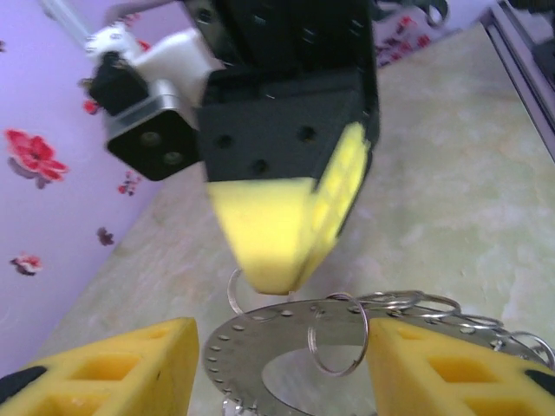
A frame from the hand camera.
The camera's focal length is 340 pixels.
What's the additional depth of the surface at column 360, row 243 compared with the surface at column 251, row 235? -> Roughly 212 mm farther from the camera.
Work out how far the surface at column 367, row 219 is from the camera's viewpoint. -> Approximately 338 mm.
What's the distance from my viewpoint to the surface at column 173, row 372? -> About 76 mm.
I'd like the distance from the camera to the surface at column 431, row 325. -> Somewhere near 108 mm.
